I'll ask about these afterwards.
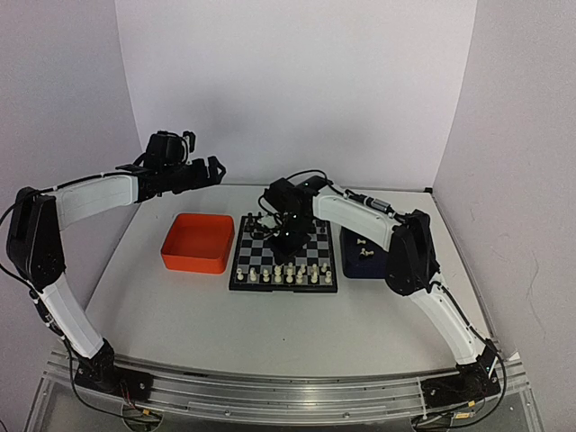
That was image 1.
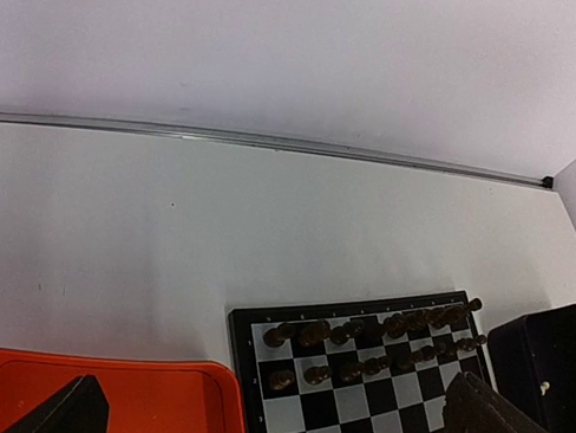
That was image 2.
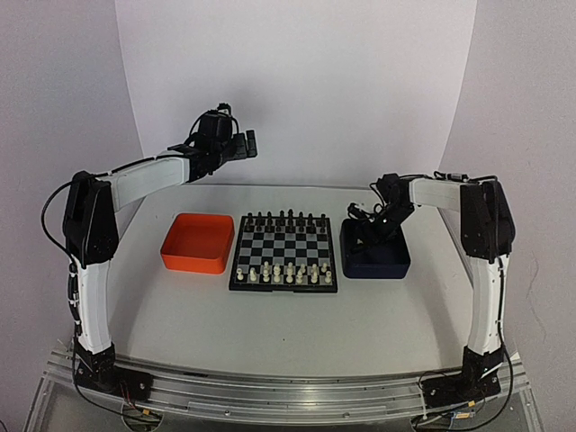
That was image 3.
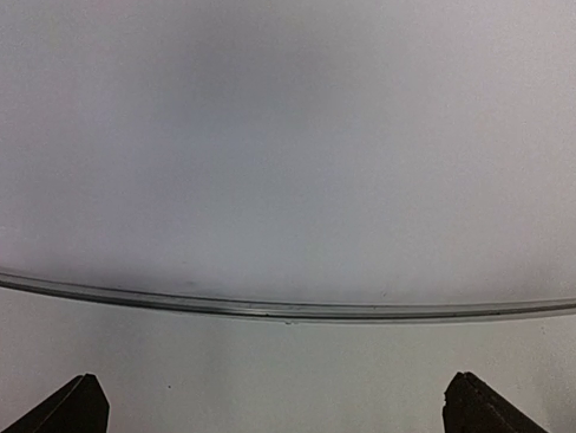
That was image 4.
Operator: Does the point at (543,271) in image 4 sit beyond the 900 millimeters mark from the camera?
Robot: No.
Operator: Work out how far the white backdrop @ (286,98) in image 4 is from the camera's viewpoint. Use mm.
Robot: Estimated at 287 millimeters.
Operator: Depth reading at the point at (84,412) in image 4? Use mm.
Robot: 83 millimeters or so.
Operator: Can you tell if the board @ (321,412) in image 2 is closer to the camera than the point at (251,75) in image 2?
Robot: Yes.
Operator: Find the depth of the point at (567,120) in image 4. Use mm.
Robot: 313 millimeters from the camera.
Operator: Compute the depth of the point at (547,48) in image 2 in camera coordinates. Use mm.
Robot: Looks like 414 millimeters.
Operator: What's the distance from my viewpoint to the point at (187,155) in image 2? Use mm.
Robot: Maybe 409 millimeters.
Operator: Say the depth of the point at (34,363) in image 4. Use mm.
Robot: Approximately 329 millimeters.
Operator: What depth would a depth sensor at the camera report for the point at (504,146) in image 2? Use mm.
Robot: It's roughly 601 millimeters from the lens.
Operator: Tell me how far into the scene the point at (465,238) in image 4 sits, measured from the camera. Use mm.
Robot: Close to 417 millimeters.
